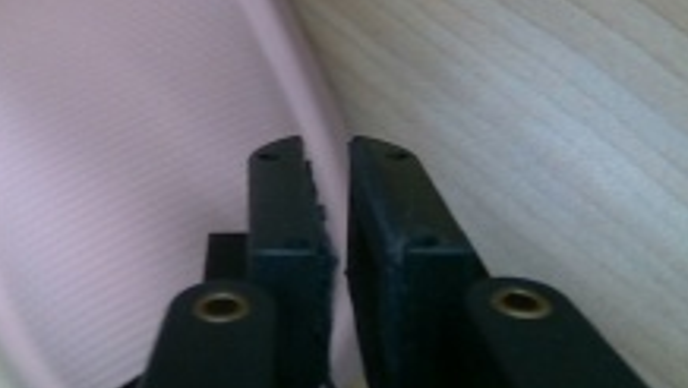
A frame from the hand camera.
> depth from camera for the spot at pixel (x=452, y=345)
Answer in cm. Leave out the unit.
8
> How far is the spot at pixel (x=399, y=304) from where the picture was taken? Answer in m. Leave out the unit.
0.08
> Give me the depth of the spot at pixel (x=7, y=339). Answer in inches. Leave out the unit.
5
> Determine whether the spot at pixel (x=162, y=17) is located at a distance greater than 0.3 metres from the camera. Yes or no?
No.
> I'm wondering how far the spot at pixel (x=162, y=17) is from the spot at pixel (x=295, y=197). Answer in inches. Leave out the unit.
2
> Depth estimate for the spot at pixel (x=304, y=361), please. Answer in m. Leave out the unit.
0.08
